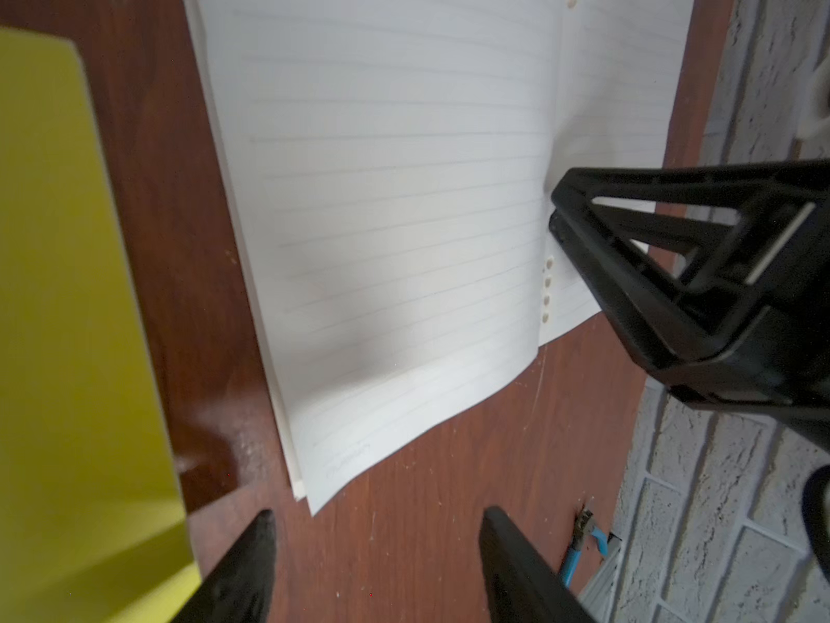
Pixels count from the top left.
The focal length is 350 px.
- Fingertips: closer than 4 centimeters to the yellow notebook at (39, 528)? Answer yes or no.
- no
